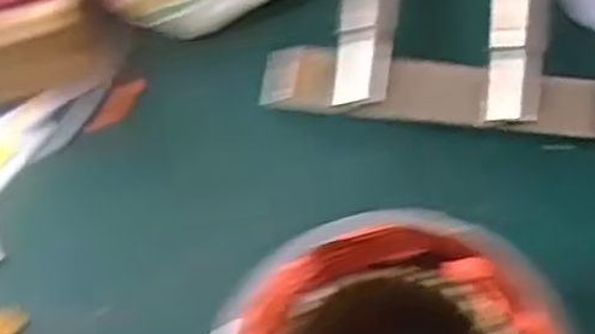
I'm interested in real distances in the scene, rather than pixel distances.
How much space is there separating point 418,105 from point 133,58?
0.609ft

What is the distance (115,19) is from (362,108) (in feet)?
0.582

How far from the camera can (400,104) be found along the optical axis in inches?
19.81

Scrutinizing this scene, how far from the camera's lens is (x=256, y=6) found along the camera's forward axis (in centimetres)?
54.8

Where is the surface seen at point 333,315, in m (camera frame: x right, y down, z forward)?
(0.020, 0.080, 0.464)

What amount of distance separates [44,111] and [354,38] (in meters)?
0.200

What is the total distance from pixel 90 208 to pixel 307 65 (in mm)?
155

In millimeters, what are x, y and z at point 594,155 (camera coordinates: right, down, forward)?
(185, -7, 517)

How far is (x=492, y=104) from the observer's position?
1.626 feet

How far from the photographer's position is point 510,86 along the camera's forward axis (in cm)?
49.7

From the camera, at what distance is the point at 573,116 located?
19.34 inches

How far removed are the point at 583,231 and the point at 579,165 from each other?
1.65 inches

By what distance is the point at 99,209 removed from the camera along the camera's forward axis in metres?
0.529

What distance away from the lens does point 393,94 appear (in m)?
0.505

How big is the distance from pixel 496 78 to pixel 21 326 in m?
0.314

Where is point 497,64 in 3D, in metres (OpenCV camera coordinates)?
(0.120, -0.061, 0.502)

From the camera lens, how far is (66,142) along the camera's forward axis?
0.548 meters

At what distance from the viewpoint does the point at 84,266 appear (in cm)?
52.4
